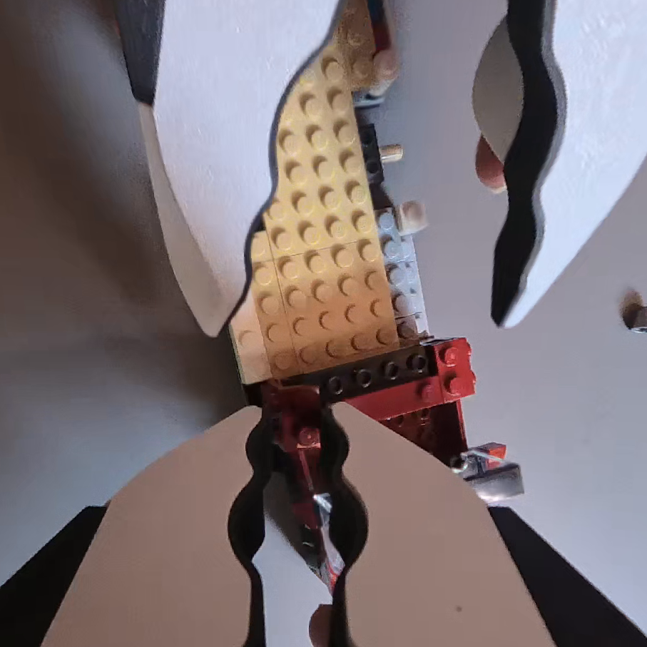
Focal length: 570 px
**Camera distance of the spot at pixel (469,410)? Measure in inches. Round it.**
The spot at pixel (469,410) sits about 8 inches away.

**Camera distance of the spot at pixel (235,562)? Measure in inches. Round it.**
The spot at pixel (235,562) sits about 3 inches away.

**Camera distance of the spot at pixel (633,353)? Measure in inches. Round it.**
The spot at pixel (633,353) sits about 9 inches away.

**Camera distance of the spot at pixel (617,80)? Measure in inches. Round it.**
The spot at pixel (617,80) sits about 5 inches away.

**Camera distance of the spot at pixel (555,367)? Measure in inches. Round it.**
The spot at pixel (555,367) sits about 8 inches away.

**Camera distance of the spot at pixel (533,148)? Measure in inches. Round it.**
The spot at pixel (533,148) sits about 5 inches away.

